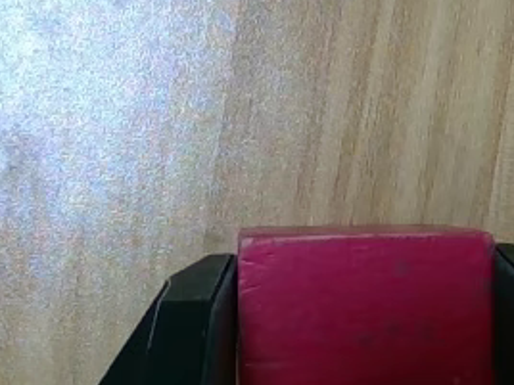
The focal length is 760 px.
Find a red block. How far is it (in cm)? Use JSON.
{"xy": [365, 357], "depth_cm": 11.3}
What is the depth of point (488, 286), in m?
0.114
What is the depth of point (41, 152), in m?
0.140
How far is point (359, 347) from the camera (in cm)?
11.3
